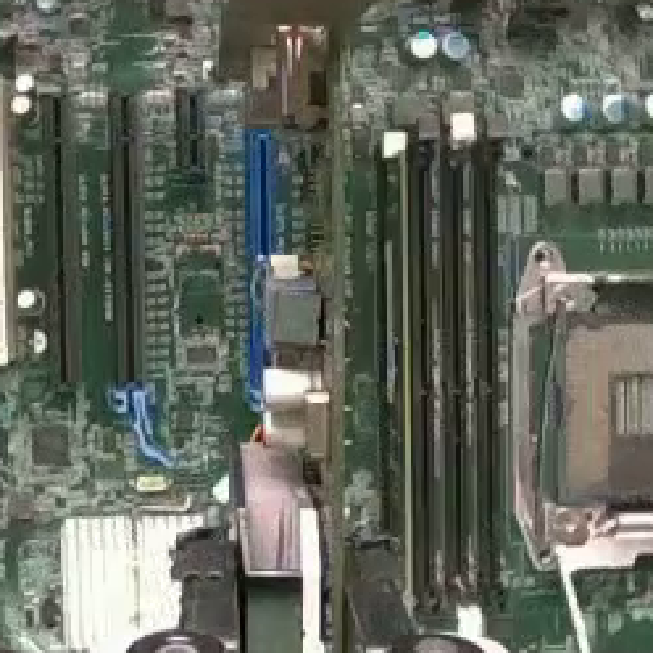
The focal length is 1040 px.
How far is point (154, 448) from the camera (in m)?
0.319
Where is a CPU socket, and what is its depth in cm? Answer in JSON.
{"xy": [630, 362], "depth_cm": 32.0}
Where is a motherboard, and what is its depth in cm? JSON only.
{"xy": [483, 261], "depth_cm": 31.6}
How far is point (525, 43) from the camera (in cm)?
31.8
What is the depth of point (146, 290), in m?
0.318
